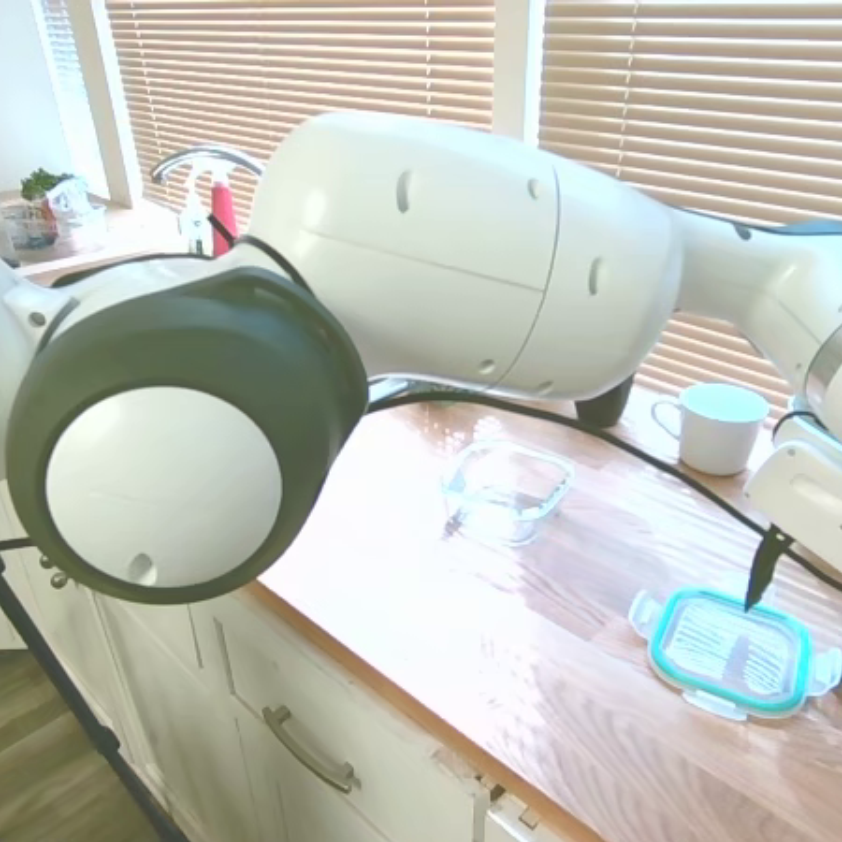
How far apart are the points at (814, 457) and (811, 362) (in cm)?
13.8
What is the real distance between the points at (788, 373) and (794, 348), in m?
0.018
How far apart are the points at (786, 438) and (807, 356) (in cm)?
14.0
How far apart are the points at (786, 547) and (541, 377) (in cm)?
37.7
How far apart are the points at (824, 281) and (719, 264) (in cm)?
6.2
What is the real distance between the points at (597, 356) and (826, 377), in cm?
18.7
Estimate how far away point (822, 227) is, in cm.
45.7
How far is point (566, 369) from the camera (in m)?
0.301
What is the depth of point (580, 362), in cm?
30.0
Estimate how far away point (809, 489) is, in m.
0.548
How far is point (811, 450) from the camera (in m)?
0.536
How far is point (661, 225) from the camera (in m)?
0.303
